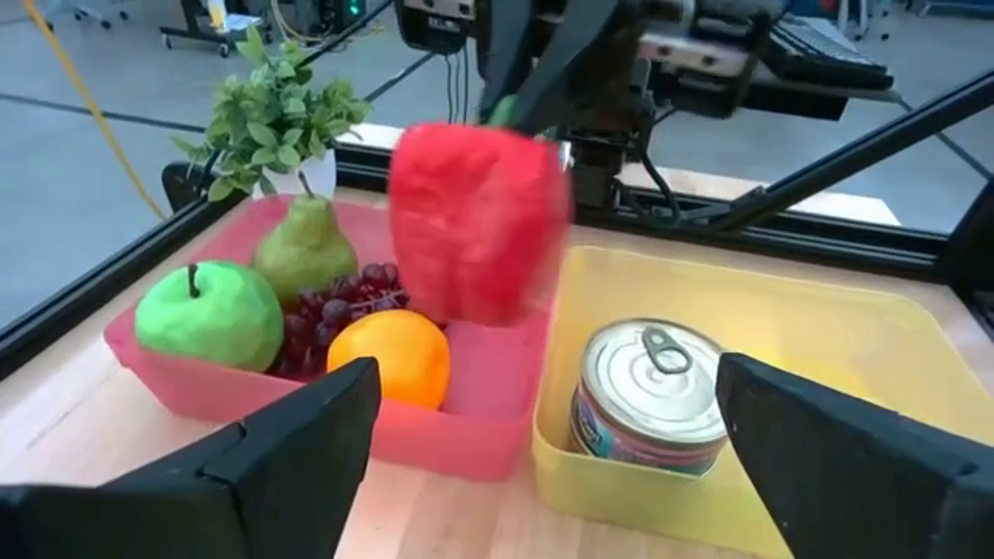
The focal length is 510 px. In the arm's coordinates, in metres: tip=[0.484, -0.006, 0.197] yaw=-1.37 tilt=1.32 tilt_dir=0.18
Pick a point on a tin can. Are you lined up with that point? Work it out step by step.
Tin can: at (646, 421)
Spot straight below the gripper: below the image
Gap right in the image ≈ 0.066 m
Gap up in the image ≈ 0.080 m
Image right, in the arm's axes = (cos(yaw), sin(yaw)) = (cos(-1.37), sin(-1.37)) = (0.199, -0.980)
Image up, in the arm's axes = (-sin(yaw), cos(yaw)) = (0.980, 0.199)
Move = gap right * image right + gap up * image up = 0.066 * (0.199, -0.980) + 0.080 * (0.980, 0.199) = (0.092, -0.049) m
Goal = tip + move = (0.484, -0.006) + (0.092, -0.049) = (0.576, -0.055) m
Distance to move = sqrt(0.092^2 + (-0.049)^2) = 0.104 m
Lined up (within 0.02 m)? 0.104 >= 0.02, so no
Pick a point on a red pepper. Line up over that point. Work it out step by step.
Red pepper: at (482, 204)
Spot straight below the gripper: below the image
Gap right in the image ≈ -0.017 m
Gap up in the image ≈ 0.082 m
Image right, in the arm's axes = (cos(yaw), sin(yaw)) = (cos(-1.37), sin(-1.37)) = (0.199, -0.980)
Image up, in the arm's axes = (-sin(yaw), cos(yaw)) = (0.980, 0.199)
Move = gap right * image right + gap up * image up = -0.017 * (0.199, -0.980) + 0.082 * (0.980, 0.199) = (0.077, 0.033) m
Goal = tip + move = (0.484, -0.006) + (0.077, 0.033) = (0.561, 0.027) m
Distance to move = sqrt(0.077^2 + 0.033^2) = 0.084 m
Lined up already (within 0.02 m)? 0.084 >= 0.02, so no
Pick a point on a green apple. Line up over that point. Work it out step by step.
Green apple: at (208, 317)
Spot straight below the gripper: below the image
Gap right in the image ≈ -0.170 m
Gap up in the image ≈ 0.146 m
Image right, in the arm's axes = (cos(yaw), sin(yaw)) = (cos(-1.37), sin(-1.37)) = (0.199, -0.980)
Image up, in the arm's axes = (-sin(yaw), cos(yaw)) = (0.980, 0.199)
Move = gap right * image right + gap up * image up = -0.170 * (0.199, -0.980) + 0.146 * (0.980, 0.199) = (0.109, 0.196) m
Goal = tip + move = (0.484, -0.006) + (0.109, 0.196) = (0.593, 0.190) m
Distance to move = sqrt(0.109^2 + 0.196^2) = 0.224 m
Lined up already (within 0.02 m)? 0.224 >= 0.02, so no
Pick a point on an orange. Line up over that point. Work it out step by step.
Orange: at (395, 336)
Spot straight below the gripper: below the image
Gap right in the image ≈ -0.065 m
Gap up in the image ≈ 0.148 m
Image right, in the arm's axes = (cos(yaw), sin(yaw)) = (cos(-1.37), sin(-1.37)) = (0.199, -0.980)
Image up, in the arm's axes = (-sin(yaw), cos(yaw)) = (0.980, 0.199)
Move = gap right * image right + gap up * image up = -0.065 * (0.199, -0.980) + 0.148 * (0.980, 0.199) = (0.132, 0.093) m
Goal = tip + move = (0.484, -0.006) + (0.132, 0.093) = (0.616, 0.087) m
Distance to move = sqrt(0.132^2 + 0.093^2) = 0.161 m
Lined up already (within 0.02 m)? 0.161 >= 0.02, so no
